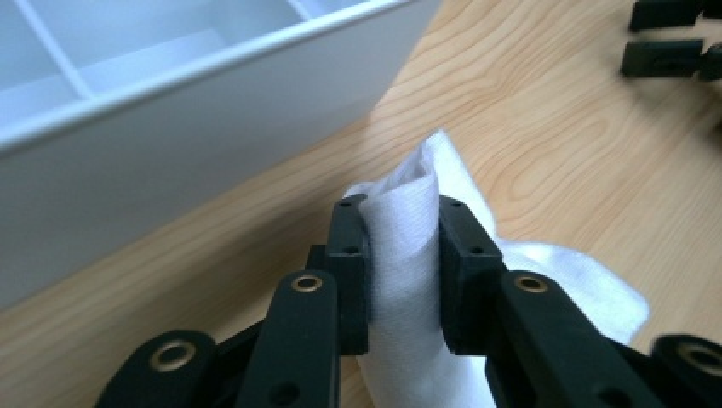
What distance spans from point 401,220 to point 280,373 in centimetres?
4.4

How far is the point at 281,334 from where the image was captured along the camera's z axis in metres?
0.058

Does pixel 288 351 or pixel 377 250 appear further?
pixel 377 250

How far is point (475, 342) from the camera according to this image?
0.257 feet

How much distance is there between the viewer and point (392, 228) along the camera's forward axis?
0.085 meters

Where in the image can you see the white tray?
(171, 162)

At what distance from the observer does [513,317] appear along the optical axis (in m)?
0.063

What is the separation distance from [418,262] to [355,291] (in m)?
0.017

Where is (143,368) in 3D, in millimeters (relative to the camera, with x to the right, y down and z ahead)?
(-32, 24, 54)

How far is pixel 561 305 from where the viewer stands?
6.5 centimetres

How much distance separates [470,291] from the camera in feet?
0.248

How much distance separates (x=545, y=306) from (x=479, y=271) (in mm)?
14

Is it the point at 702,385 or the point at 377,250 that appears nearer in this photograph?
the point at 702,385

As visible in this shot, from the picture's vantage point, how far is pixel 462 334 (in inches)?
3.08

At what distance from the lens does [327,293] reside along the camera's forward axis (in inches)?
2.68

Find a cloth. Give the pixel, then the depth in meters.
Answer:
(407, 223), 0.085 meters

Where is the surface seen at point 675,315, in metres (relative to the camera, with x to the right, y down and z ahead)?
(0.226, 0.080, 0.264)
